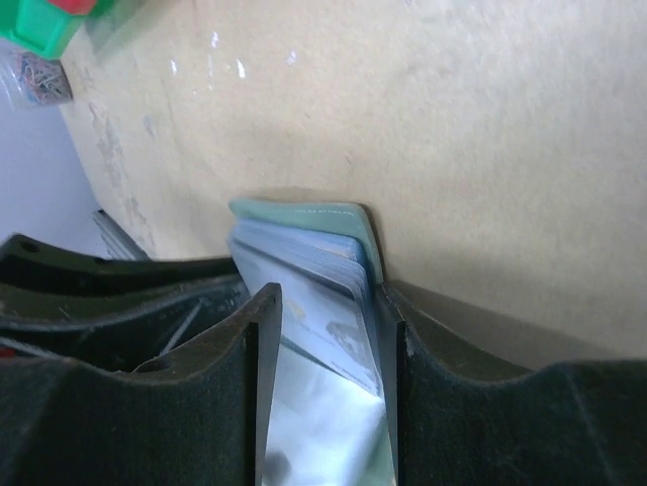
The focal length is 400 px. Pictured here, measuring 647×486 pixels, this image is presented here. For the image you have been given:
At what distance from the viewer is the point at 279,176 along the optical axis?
181 mm

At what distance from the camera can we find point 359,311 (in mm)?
150

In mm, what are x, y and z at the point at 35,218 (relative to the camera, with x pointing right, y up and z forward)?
(-431, 44, 573)

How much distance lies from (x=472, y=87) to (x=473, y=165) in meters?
0.02

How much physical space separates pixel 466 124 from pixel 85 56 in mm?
361

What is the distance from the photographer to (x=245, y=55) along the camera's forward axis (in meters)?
0.16

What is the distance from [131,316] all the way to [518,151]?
0.17 meters

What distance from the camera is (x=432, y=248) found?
0.13 metres

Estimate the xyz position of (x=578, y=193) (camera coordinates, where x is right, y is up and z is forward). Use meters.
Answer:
(0.056, 0.012, 0.089)

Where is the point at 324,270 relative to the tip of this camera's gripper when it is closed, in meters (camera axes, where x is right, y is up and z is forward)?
(-0.001, 0.007, 0.010)

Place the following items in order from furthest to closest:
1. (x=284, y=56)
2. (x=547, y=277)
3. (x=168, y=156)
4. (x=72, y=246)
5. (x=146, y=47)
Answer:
(x=72, y=246) > (x=168, y=156) > (x=146, y=47) > (x=284, y=56) > (x=547, y=277)

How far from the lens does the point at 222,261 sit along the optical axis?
0.748ft

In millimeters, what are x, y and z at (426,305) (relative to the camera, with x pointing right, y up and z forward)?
(34, -20, 142)

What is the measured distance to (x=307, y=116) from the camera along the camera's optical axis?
0.15 metres

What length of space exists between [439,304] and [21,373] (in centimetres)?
12.2

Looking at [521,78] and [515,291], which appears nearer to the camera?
[521,78]

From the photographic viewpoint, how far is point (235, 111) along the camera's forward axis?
0.19 metres

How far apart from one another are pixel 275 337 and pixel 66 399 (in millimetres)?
99

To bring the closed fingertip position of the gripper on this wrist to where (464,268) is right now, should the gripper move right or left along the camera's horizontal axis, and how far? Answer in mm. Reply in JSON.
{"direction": "right", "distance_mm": 43}

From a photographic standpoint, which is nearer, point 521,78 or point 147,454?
point 147,454

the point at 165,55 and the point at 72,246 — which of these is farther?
the point at 72,246

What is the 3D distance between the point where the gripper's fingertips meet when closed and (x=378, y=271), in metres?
0.02

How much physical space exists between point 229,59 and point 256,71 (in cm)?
2.0

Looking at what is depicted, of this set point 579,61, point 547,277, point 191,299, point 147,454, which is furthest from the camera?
point 191,299

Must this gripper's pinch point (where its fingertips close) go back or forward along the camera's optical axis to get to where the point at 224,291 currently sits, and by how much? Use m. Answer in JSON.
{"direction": "forward", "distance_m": 0.062}

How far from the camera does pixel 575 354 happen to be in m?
0.11

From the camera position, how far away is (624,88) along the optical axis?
7.5cm
